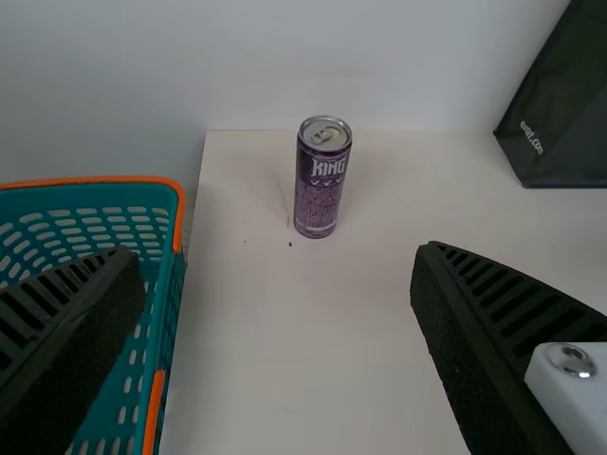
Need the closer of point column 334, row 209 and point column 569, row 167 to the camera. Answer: point column 334, row 209
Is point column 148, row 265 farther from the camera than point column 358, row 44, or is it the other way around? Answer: point column 148, row 265
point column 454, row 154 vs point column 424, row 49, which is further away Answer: point column 454, row 154
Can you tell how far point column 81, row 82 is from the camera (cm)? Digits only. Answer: 51.7
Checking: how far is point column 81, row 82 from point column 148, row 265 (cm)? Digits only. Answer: 28.3
